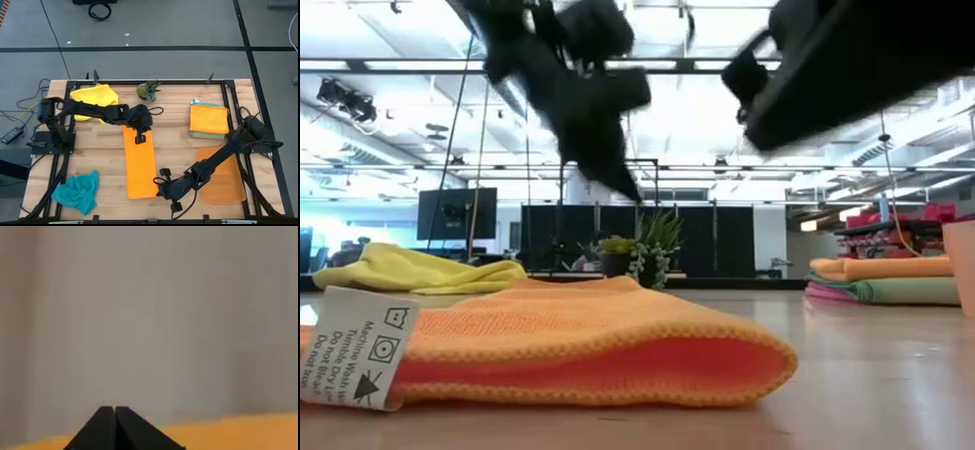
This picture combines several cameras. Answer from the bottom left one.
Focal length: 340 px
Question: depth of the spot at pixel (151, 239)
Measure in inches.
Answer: About 8.4 in.

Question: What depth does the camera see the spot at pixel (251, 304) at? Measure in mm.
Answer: About 210 mm.

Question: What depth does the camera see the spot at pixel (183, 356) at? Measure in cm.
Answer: About 19.0 cm.

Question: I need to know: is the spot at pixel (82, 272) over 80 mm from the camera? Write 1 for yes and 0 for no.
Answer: 1

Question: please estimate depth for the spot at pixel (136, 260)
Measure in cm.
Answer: About 20.6 cm.

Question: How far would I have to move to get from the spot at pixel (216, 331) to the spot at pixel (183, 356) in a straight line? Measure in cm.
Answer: About 2.4 cm.

